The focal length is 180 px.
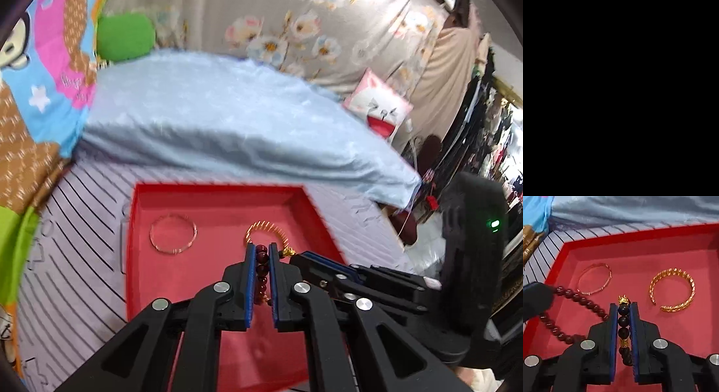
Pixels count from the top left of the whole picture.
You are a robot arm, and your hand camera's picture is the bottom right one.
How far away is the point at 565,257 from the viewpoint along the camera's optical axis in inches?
11.17

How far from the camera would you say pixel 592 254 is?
289mm

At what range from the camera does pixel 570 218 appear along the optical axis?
450mm

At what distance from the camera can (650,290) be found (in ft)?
0.746

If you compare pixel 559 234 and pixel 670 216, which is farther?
pixel 559 234

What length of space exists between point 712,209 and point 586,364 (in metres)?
0.370

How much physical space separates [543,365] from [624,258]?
8.95 inches

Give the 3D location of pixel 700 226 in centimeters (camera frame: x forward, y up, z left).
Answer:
(19.9, 8.2, -10.0)

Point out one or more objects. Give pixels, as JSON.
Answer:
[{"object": "thin bangle", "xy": [593, 278]}, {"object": "gold charm", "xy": [623, 300]}]

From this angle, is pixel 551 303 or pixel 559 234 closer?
pixel 551 303

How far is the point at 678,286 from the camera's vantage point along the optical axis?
0.725 feet

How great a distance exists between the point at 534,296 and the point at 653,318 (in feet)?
0.476

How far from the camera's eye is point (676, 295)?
0.711 feet

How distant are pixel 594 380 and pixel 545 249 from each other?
375 mm

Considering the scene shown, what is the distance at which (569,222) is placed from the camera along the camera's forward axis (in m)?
0.465

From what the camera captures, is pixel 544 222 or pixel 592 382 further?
pixel 544 222

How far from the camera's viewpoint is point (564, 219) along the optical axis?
46.3 cm

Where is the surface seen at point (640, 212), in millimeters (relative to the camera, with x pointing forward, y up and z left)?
(380, 183, -43)
